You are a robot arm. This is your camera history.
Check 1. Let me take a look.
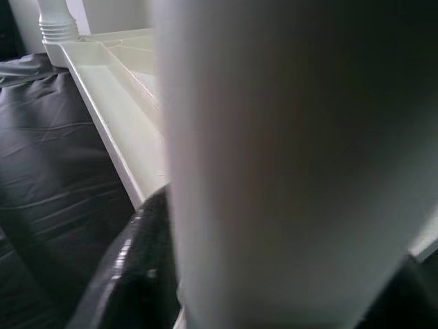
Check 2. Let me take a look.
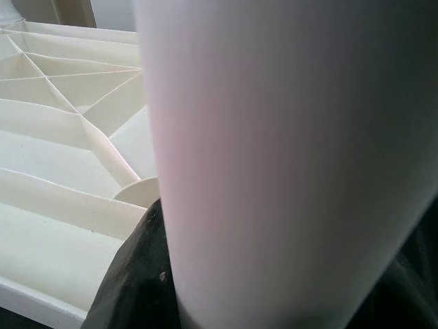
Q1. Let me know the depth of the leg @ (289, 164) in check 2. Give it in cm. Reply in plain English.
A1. From where the picture was taken, the leg @ (289, 164) in check 2 is about 4.8 cm away.

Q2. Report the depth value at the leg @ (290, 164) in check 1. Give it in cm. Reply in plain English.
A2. The leg @ (290, 164) in check 1 is at a depth of 4.6 cm.

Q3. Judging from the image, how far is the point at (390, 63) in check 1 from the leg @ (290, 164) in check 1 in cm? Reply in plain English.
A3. The direct distance between the point at (390, 63) in check 1 and the leg @ (290, 164) in check 1 works out to 2.0 cm.

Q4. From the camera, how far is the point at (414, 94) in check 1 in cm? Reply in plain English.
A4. Looking through the camera, the point at (414, 94) in check 1 is about 4.0 cm away.

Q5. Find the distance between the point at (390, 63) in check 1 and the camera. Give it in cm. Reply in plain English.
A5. As far as I can tell, the point at (390, 63) in check 1 is 3.8 cm from the camera.

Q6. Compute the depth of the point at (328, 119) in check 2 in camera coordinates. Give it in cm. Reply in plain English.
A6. The z-distance from the camera to the point at (328, 119) in check 2 is 4.4 cm.

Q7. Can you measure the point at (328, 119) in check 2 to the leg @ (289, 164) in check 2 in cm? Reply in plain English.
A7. distance from the point at (328, 119) in check 2 to the leg @ (289, 164) in check 2 is roughly 1.0 cm

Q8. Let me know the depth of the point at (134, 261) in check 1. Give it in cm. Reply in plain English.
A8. The range from the camera to the point at (134, 261) in check 1 is 6.1 cm.

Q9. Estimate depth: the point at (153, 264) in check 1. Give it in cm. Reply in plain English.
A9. The camera is separated from the point at (153, 264) in check 1 by 6.1 cm.

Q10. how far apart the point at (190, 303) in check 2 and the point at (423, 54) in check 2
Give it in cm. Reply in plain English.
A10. The real-world distance between the point at (190, 303) in check 2 and the point at (423, 54) in check 2 is approximately 6.1 cm.

